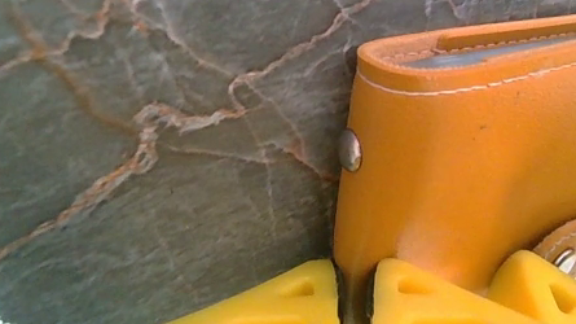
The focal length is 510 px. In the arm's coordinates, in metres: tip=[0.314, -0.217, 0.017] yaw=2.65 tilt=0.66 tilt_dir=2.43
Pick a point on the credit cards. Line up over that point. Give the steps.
Credit cards: pixel (483, 55)
Going straight down, the gripper lands at: (353, 285)
Error right in the image ~ 0.023 m
Error up in the image ~ 0.043 m
Image right, in the arm's axes = (cos(yaw), sin(yaw)) = (cos(2.65), sin(2.65)) = (-0.882, 0.472)
Image up, in the arm's axes = (-sin(yaw), cos(yaw)) = (-0.472, -0.882)
Move = error right * image right + error up * image up = 0.023 * (-0.882, 0.472) + 0.043 * (-0.472, -0.882) = (-0.041, -0.027) m
Target = tip + move = (0.314, -0.217) + (-0.041, -0.027) = (0.273, -0.244) m
Distance to move = sqrt((-0.041)**2 + (-0.027)**2) = 0.049 m
Lined up before moving (within 0.02 m)? 0.049 >= 0.02, so no
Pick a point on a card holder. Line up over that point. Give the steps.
Card holder: pixel (496, 161)
Going straight down, the gripper lands at: (353, 285)
Error right in the image ~ 0.023 m
Error up in the image ~ 0.024 m
Image right, in the arm's axes = (cos(yaw), sin(yaw)) = (cos(2.65), sin(2.65)) = (-0.882, 0.472)
Image up, in the arm's axes = (-sin(yaw), cos(yaw)) = (-0.472, -0.882)
Move = error right * image right + error up * image up = 0.023 * (-0.882, 0.472) + 0.024 * (-0.472, -0.882) = (-0.032, -0.010) m
Target = tip + move = (0.314, -0.217) + (-0.032, -0.010) = (0.282, -0.227) m
Distance to move = sqrt((-0.032)**2 + (-0.010)**2) = 0.034 m
Lined up before moving (within 0.02 m)? 0.034 >= 0.02, so no
